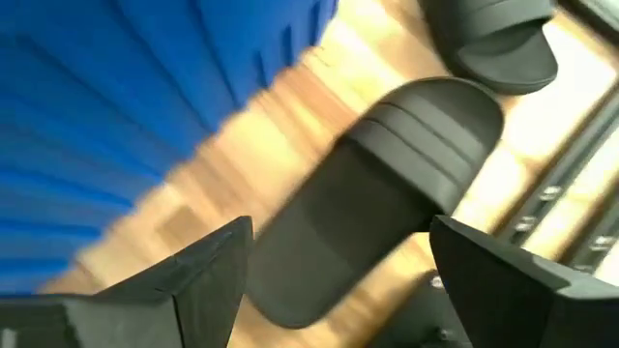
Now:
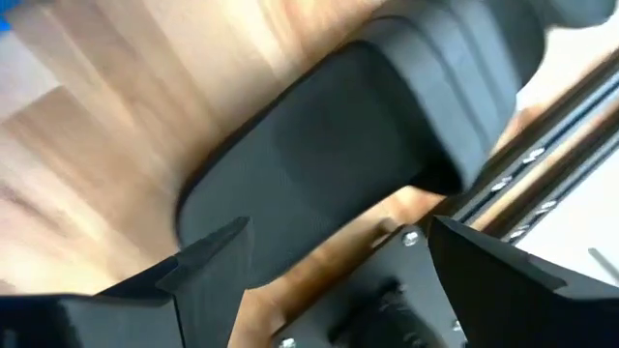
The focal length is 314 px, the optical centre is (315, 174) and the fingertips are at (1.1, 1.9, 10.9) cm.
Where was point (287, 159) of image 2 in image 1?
[316, 224]
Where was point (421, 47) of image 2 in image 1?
[384, 131]
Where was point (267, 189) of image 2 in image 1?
[304, 247]
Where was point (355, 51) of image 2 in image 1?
[348, 145]
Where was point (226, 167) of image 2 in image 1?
[275, 236]
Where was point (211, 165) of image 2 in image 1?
[266, 237]
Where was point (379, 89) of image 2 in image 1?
[365, 164]
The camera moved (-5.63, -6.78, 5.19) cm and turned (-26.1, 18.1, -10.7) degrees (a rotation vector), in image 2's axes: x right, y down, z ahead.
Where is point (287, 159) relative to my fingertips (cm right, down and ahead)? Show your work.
Match in image 1: (316, 224)
Lens distortion: small
With the camera's turn undone = (316, 224) rotated by (26.1, -18.1, 10.7) degrees = (214, 65)
Disparity in y = 65 − 159 = -94 px
Pixels from centre = 65 − 174 = -109 px
Depth = (focal length × move down − pixels from centre × move ahead) / disparity = (314 × (-6.78) − (-109) × 5.19) / (-94) = (-2128.92 − (-565.71)) / (-94) = -1563.21 / (-94) = 16.6 cm
Right of the camera = (x − centre x) × depth / focal length = (287 − 315) × 16.6 / 314 = -1.5 cm
Down from the camera = (y − centre y) × depth / focal length = (159 − 174) × 16.6 / 314 = -0.8 cm
From the fingertips = (right, down, depth) − fingertips = (-1.5, -0.8, 16.6) − (1.1, 1.9, 10.9) = (-2.6, -2.7, 5.7) cm
Between the fingers? no
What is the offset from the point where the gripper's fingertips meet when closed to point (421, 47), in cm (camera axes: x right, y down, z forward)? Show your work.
Match in image 1: (384, 131)
Lens distortion: small
With the camera's turn undone = (384, 131) rotated by (26.1, -18.1, 10.7) degrees = (309, -27)
Disparity in x = 309 − 421 = -112 px
Pixels from centre = 309 − 315 = -6 px
Depth = (focal length × move right − pixels from centre × move ahead) / disparity = (314 × (-5.63) − (-6) × 5.19) / (-112) = (-1767.82 − (-31.14)) / (-112) = -1736.68 / (-112) = 15.5 cm
Right of the camera = (x − centre x) × depth / focal length = (421 − 315) × 15.5 / 314 = 5.2 cm
Down from the camera = (y − centre y) × depth / focal length = (47 − 174) × 15.5 / 314 = -6.3 cm
From the fingertips = (right, down, depth) − fingertips = (5.2, -6.3, 15.5) − (1.1, 1.9, 10.9) = (4.1, -8.2, 4.6) cm
Between the fingers? no
